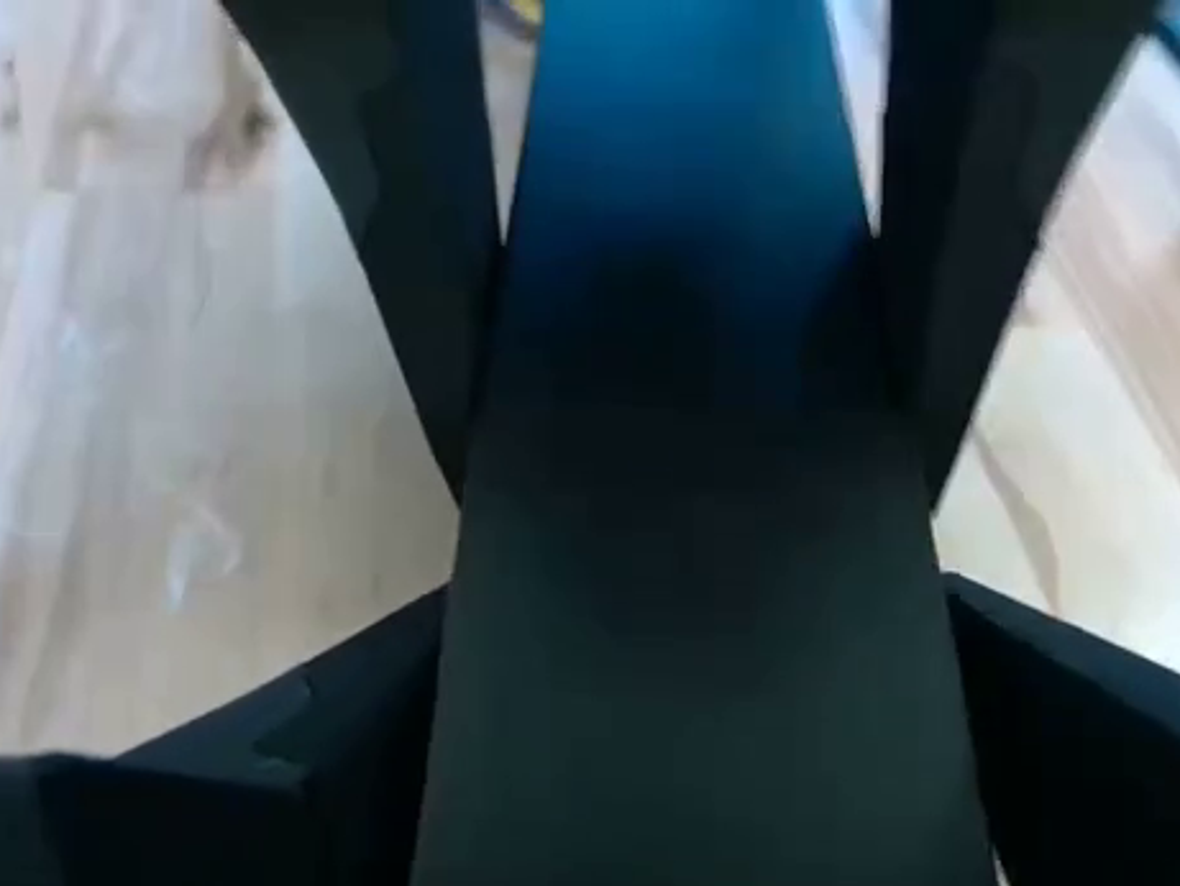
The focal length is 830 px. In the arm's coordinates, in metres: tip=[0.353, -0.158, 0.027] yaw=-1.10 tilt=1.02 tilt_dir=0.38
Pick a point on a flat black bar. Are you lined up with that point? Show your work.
Flat black bar: at (697, 513)
Going straight down, the gripper lands at: (716, 614)
Gap right in the image ≈ -0.009 m
Gap up in the image ≈ -0.004 m
Image right, in the arm's axes = (cos(yaw), sin(yaw)) = (cos(-1.10), sin(-1.10)) = (0.454, -0.891)
Image up, in the arm's axes = (-sin(yaw), cos(yaw)) = (0.891, 0.454)
Move = gap right × image right + gap up × image up = -0.009 × (0.454, -0.891) + (-0.004) × (0.891, 0.454) = (-0.008, 0.006) m
Target = tip + move = (0.353, -0.158) + (-0.008, 0.006) = (0.345, -0.152) m
Length of the move = √((-0.008)² + 0.006²) = 0.010 m
Lined up (within 0.02 m)? 0.010 < 0.02, so yes
